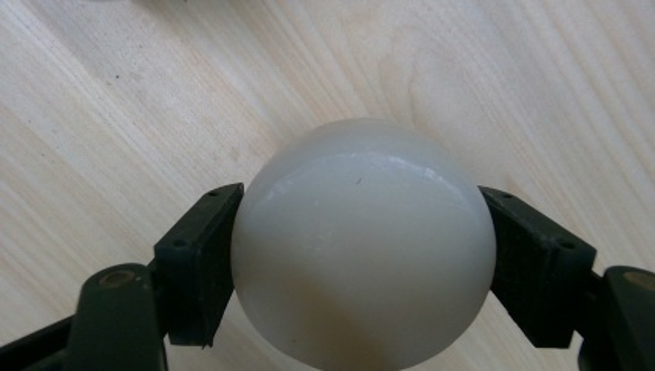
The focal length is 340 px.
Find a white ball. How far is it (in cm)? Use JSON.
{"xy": [365, 240], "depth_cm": 7.3}
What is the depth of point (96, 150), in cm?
14.8
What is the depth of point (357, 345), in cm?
8.0
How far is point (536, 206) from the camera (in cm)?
15.8
